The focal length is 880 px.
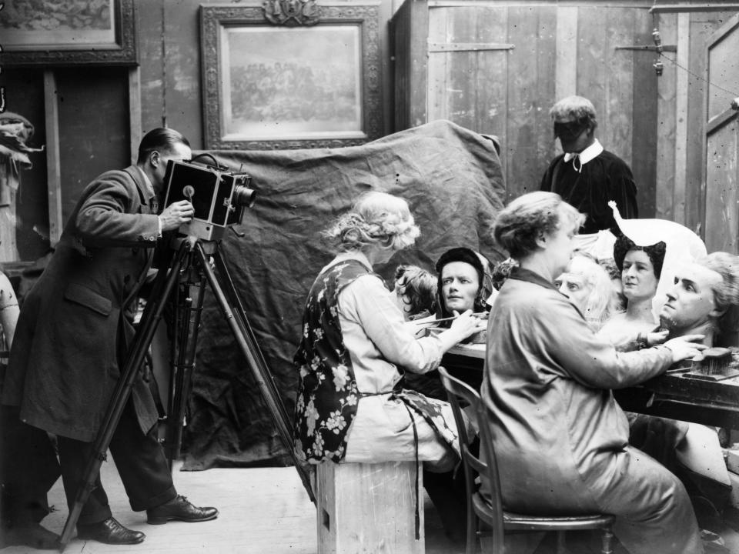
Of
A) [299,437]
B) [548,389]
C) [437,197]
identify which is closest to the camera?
[548,389]

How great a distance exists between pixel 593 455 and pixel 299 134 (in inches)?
142

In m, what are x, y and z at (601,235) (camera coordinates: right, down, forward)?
(1.19, -0.22, 4.51)

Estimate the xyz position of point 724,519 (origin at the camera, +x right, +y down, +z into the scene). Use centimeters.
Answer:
(137, 94, 339)

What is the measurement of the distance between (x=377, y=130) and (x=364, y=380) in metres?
2.92

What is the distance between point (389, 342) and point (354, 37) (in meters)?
3.14

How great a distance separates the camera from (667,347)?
2.67 m

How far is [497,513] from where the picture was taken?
2453 mm

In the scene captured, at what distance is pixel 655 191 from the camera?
5473mm

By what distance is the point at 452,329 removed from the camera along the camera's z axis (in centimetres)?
322

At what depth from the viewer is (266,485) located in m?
4.36

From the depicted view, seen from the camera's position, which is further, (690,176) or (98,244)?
(690,176)

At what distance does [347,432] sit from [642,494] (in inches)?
38.8

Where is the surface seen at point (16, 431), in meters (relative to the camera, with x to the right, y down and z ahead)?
(-1.49, 0.65, 3.70)

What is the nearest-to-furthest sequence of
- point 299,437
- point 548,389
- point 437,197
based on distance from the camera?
point 548,389
point 299,437
point 437,197

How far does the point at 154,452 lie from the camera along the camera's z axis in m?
3.82

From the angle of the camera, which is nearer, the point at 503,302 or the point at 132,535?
the point at 503,302

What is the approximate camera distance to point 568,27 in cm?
540

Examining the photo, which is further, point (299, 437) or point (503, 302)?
point (299, 437)

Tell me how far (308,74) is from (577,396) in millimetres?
3629

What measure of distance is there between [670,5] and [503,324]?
3.56m

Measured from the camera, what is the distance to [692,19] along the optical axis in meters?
5.28

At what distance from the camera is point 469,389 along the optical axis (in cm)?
242
